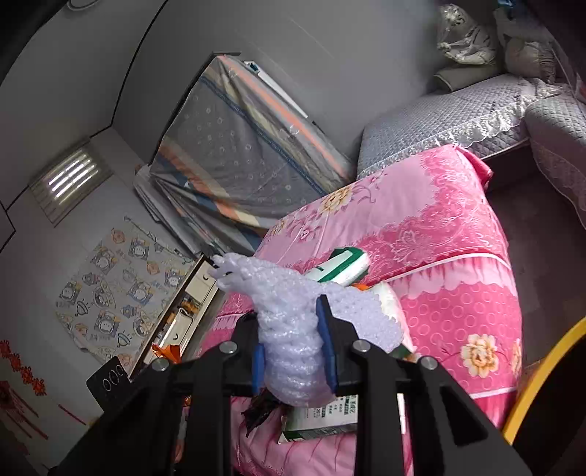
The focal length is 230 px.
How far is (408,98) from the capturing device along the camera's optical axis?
134.2 centimetres

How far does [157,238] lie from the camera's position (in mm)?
2465

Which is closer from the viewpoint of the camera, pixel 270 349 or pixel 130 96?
pixel 270 349

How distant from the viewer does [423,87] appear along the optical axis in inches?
47.87

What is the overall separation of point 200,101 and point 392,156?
142.3 cm

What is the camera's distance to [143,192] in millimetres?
2293

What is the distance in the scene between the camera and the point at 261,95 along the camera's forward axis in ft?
4.095

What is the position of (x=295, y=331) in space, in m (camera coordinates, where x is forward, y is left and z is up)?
(0.098, -0.001, -0.038)

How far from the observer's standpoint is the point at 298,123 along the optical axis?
1374 mm

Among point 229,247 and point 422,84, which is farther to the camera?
point 229,247

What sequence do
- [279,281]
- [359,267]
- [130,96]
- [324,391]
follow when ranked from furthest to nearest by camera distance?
[130,96] → [359,267] → [279,281] → [324,391]

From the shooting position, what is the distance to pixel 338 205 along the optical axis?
62.6 centimetres

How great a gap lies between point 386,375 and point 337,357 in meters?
0.020

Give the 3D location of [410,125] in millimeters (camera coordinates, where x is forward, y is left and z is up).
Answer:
(1013, -668, 704)

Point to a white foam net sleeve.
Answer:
(289, 330)

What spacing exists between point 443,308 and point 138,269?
109.18 inches

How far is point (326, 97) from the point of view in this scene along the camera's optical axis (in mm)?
1560

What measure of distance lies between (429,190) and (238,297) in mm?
588
